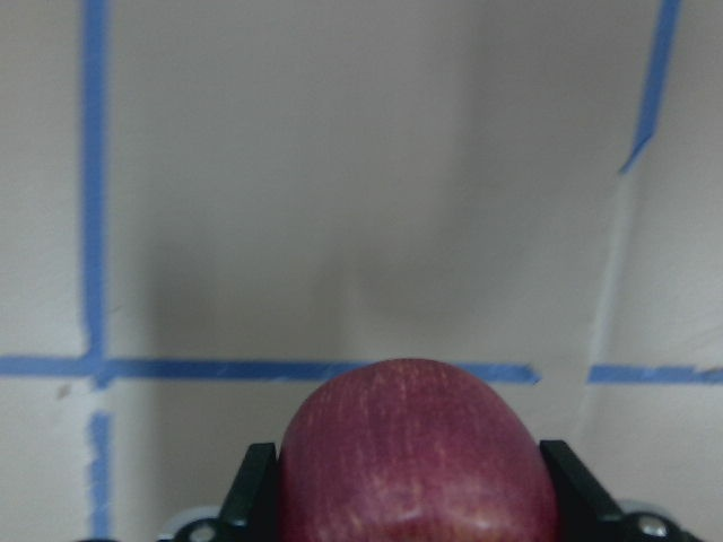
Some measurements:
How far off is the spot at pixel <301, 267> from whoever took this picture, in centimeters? 24.0 cm
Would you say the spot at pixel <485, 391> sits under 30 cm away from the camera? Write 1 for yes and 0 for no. 1
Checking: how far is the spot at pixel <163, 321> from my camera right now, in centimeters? 23.8 cm
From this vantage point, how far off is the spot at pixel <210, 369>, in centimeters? 24.6 cm
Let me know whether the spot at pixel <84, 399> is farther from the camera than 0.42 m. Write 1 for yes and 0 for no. 0
